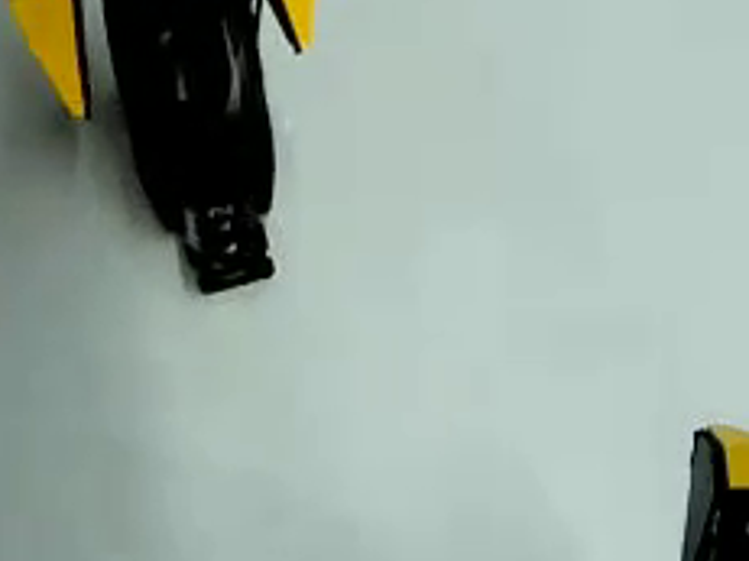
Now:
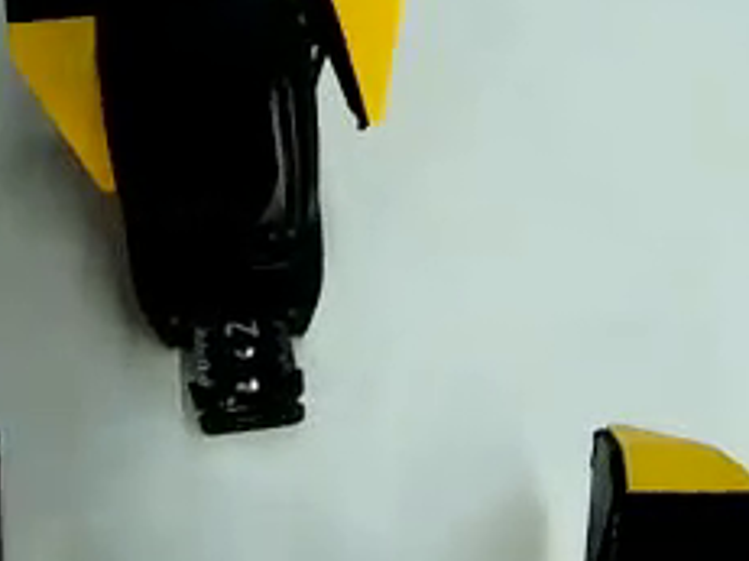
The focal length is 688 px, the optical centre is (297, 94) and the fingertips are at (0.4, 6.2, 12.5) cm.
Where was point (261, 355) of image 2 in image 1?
[236, 226]
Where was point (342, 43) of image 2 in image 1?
out of view
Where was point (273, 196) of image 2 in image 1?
[230, 96]
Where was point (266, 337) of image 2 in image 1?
[239, 215]
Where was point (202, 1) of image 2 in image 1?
out of view
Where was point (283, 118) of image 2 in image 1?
[240, 42]
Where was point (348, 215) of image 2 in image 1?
[299, 139]
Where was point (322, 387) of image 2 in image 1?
[287, 251]
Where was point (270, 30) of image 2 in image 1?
out of view
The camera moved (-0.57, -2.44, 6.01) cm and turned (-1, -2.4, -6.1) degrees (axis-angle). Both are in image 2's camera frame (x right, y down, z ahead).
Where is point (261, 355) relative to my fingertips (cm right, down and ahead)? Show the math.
Match in image 1: (236, 226)
Lens distortion: too large to triangulate
Depth ≈ 15.1 cm
Right of the camera ≈ -0.8 cm
Down from the camera ≈ 6.0 cm
From the fingertips = (right, down, depth) − fingertips = (-0.8, 6.0, 15.1) − (0.4, 6.2, 12.5) = (-1.2, -0.2, 2.6) cm
Between the fingers? no
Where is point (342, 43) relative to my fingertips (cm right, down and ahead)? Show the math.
Match in image 1: out of view, so can't triangulate
Depth ≈ 16.1 cm
Right of the camera = (x − centre x) × depth ÷ focal length = (342 − 297) × 16.1 ÷ 688 = 1.1 cm
Down from the camera = (y − centre y) × depth ÷ focal length = (43 − 94) × 16.1 ÷ 688 = -1.2 cm
From the fingertips = (right, down, depth) − fingertips = (1.1, -1.2, 16.1) − (0.4, 6.2, 12.5) = (0.7, -7.4, 3.6) cm
Between the fingers? no
